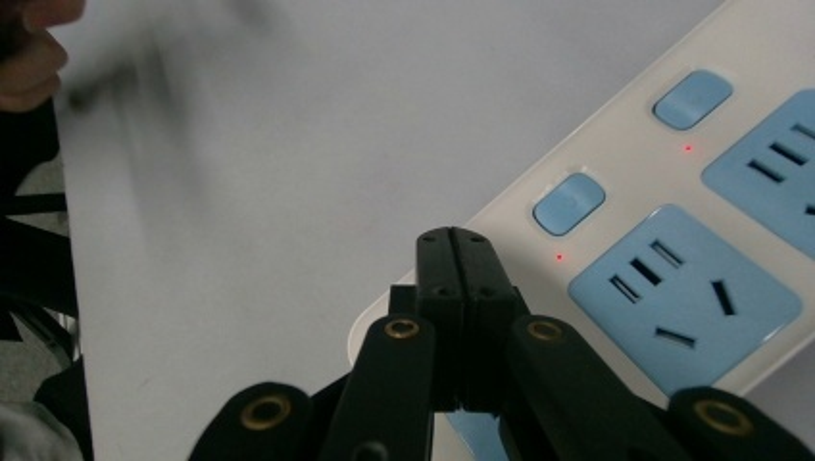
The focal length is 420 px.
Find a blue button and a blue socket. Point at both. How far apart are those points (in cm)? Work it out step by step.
Blue button: pixel (568, 202), depth ≈ 11.1 cm
Blue socket: pixel (685, 285), depth ≈ 9.5 cm
Offset across the image ≈ 2.9 cm
Depth offset = 11.1 − 9.5 = 1.6 cm
Total distance = √(offset across the image² + depth offset²) = √(2.9² + 1.6²) = 3.3 cm
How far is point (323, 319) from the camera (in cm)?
16.0
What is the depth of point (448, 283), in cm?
7.9
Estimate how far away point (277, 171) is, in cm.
19.6
